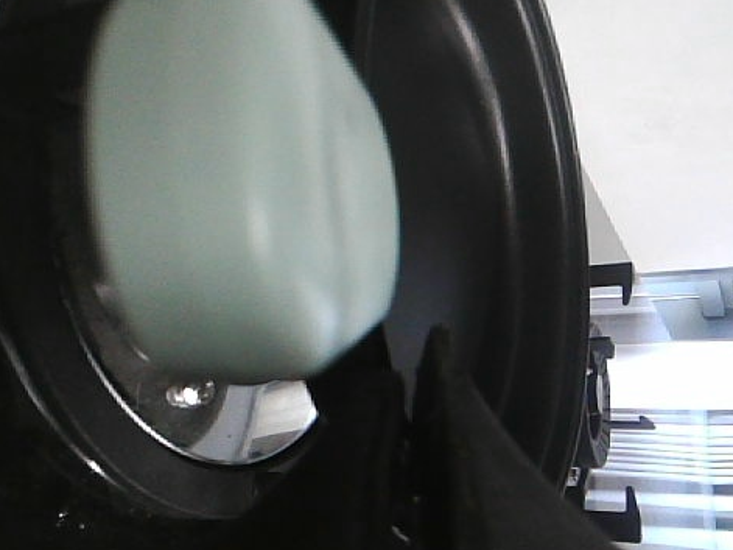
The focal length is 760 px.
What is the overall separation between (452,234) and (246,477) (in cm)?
9.8

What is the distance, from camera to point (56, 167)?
0.17m

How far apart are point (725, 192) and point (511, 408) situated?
0.77 m

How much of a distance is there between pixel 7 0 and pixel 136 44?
8.7cm

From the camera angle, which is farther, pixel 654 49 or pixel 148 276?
pixel 654 49

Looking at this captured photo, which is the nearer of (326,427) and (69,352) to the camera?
(326,427)

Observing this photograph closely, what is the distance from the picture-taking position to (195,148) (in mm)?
90

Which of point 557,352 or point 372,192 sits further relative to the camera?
point 557,352

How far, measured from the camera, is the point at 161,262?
9.2 cm

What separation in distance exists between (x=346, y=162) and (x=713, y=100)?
683 mm

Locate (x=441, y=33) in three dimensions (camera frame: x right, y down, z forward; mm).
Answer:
(23, -74, 232)

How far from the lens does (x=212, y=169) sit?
0.296ft

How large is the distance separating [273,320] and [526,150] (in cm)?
19.2

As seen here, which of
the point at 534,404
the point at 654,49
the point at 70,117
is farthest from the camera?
the point at 654,49

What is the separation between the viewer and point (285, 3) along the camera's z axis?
9.5 centimetres

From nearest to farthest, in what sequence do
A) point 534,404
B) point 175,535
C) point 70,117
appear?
point 70,117 < point 175,535 < point 534,404

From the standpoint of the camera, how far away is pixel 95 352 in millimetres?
176

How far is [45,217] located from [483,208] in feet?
0.48

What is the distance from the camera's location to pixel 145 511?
196mm

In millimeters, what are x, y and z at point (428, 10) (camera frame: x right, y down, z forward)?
(18, -78, 223)

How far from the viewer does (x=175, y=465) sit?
0.649 ft

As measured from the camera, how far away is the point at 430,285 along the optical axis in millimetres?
234

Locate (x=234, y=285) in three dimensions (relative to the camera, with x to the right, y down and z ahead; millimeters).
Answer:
(-16, 1, 92)
